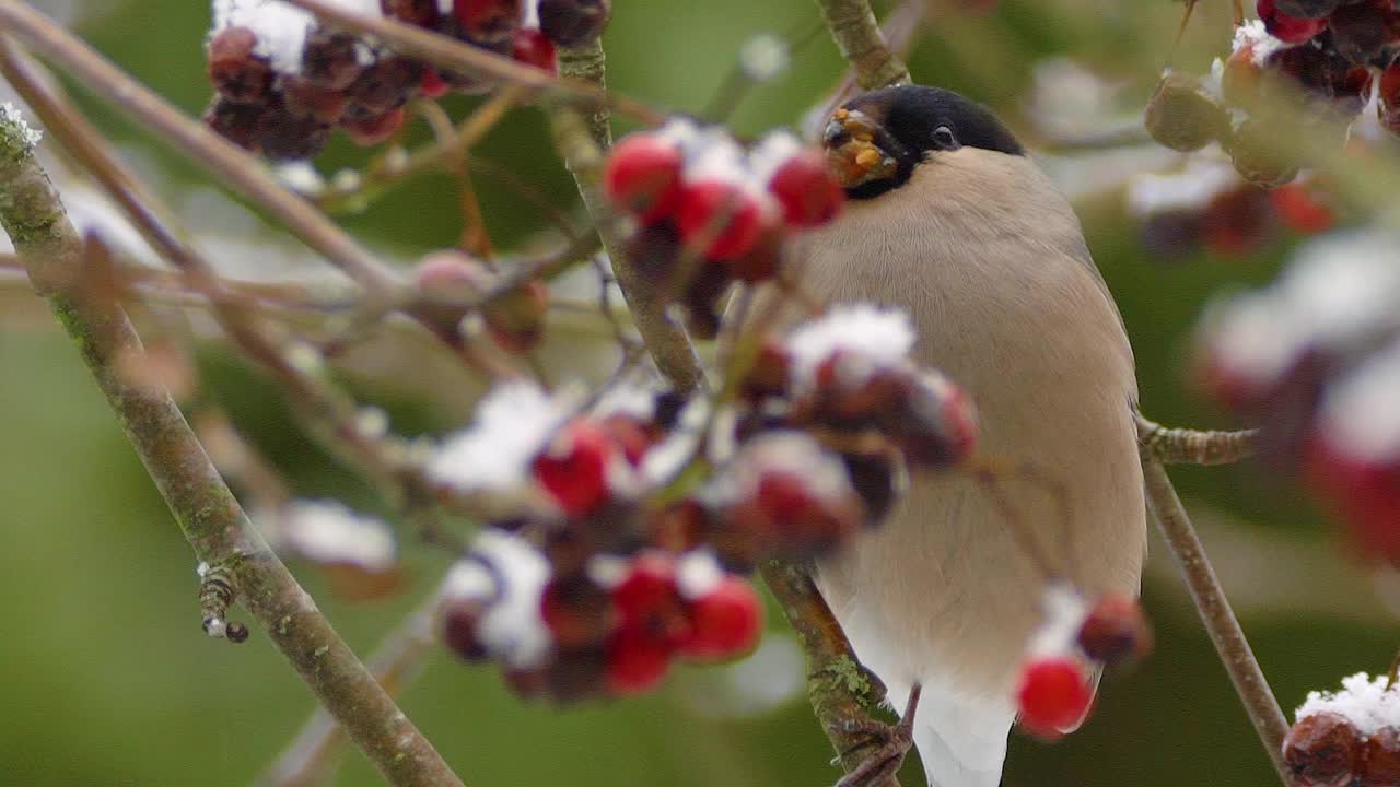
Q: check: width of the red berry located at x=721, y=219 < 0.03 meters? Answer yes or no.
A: Yes
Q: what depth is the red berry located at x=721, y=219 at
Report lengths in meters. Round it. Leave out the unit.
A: 0.35
